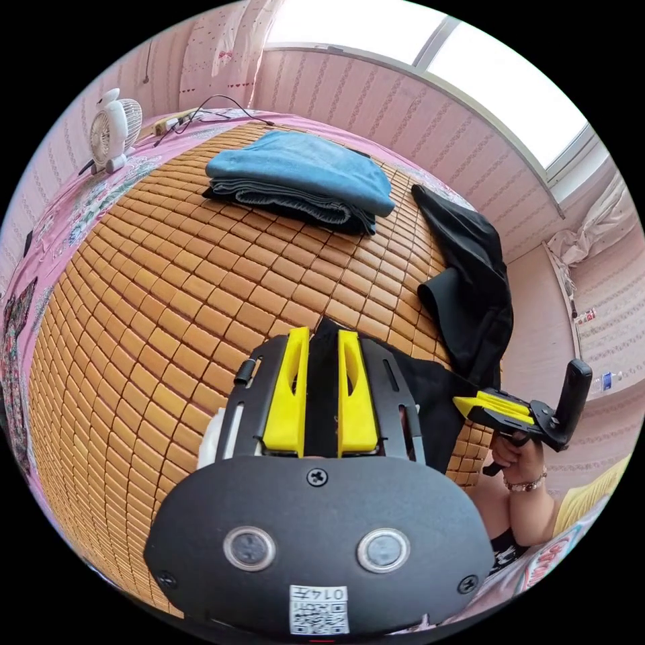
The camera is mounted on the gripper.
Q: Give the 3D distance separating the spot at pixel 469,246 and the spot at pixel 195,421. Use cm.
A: roughly 48.4 cm
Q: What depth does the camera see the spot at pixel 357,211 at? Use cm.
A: roughly 21.2 cm
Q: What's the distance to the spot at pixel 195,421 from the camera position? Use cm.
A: roughly 13.7 cm
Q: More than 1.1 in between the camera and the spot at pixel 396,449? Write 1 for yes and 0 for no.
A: 1
